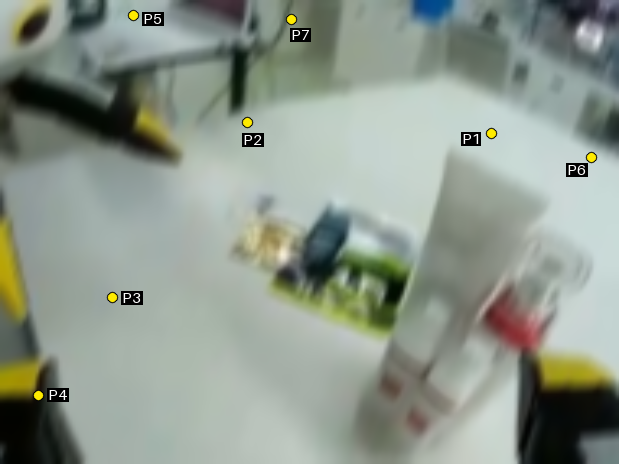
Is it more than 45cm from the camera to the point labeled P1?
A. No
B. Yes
B.
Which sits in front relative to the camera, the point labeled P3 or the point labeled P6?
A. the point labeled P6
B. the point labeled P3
B.
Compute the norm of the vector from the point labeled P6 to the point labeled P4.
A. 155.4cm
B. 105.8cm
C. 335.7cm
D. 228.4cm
B.
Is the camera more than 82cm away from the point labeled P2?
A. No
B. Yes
A.
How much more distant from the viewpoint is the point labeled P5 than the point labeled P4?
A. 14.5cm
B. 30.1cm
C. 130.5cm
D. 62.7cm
D.
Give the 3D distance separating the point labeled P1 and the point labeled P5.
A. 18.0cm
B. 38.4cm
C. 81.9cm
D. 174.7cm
C.
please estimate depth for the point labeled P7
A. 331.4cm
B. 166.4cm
A.
